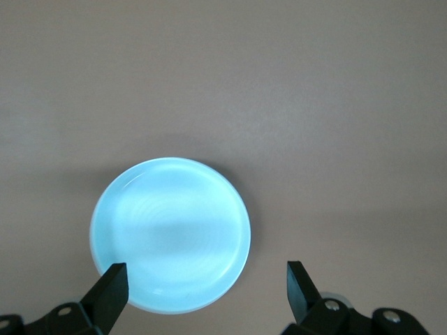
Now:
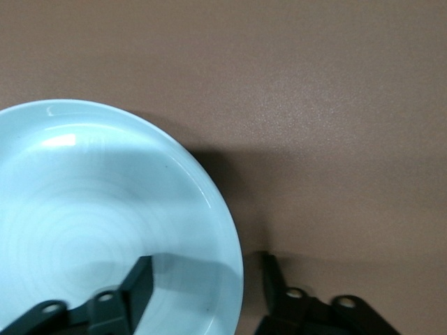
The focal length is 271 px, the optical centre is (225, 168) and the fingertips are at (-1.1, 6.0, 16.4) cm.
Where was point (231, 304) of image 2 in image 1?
[246, 244]
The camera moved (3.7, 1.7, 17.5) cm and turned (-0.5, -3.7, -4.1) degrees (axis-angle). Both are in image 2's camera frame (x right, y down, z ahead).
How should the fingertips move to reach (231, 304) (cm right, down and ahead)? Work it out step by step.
Match in image 1: (246, 244)
Lens distortion: small
Corrected for the turn = (246, 244) rotated by (0.5, 3.7, 4.1) degrees = (258, 244)
Parallax in y = 244 - 304 = -60 px
Pixels from centre = 244 - 168 = 76 px
Depth = (focal length * move down - pixels from centre * move ahead) / parallax = (271 * 1.7 - 76 * 17.5) / (-60) = (460.7 - 1330) / (-60) = -869.3 / (-60) = 14.5 cm
Right of the camera = (x - centre x) * depth / focal length = (231 - 225) * 14.5 / 271 = 0.3 cm
Down from the camera = (y - centre y) * depth / focal length = (304 - 168) * 14.5 / 271 = 7.3 cm
Offset = (right, down, depth) - fingertips = (0.3, 7.3, 14.5) - (-1.1, 6.0, 16.4) = (1.4, 1.3, -1.9) cm
Between the fingers? maybe
